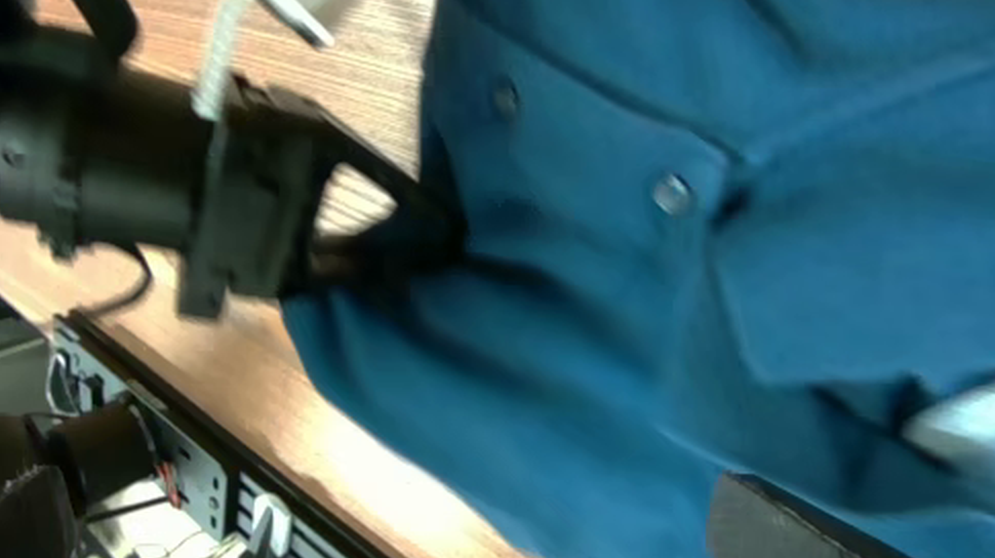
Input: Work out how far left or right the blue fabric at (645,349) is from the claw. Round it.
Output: 3 inches right
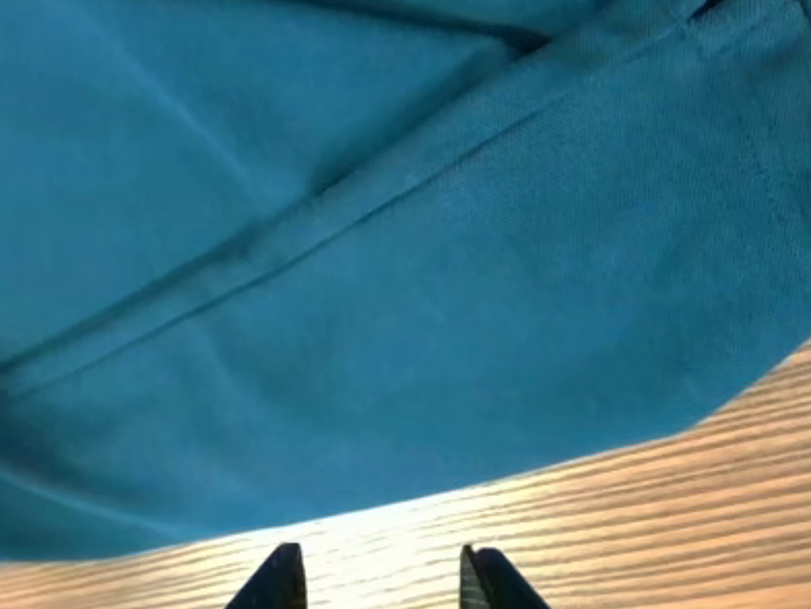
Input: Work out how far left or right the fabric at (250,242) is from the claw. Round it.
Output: 2 inches left
